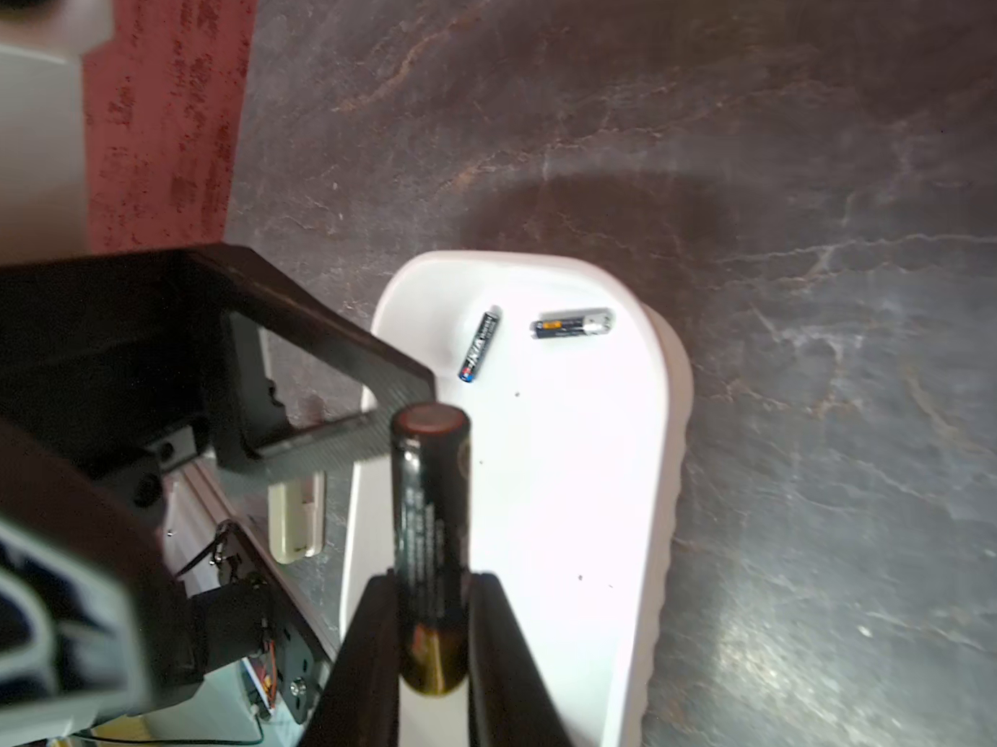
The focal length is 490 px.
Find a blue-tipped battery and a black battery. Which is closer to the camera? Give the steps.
Blue-tipped battery: pixel (479, 344), depth ≈ 29.2 cm
Black battery: pixel (432, 450), depth ≈ 7.7 cm
Compare the depths: 7.7 < 29.2
Answer: black battery
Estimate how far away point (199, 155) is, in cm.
61.9
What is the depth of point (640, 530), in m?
0.165
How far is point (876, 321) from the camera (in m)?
0.174
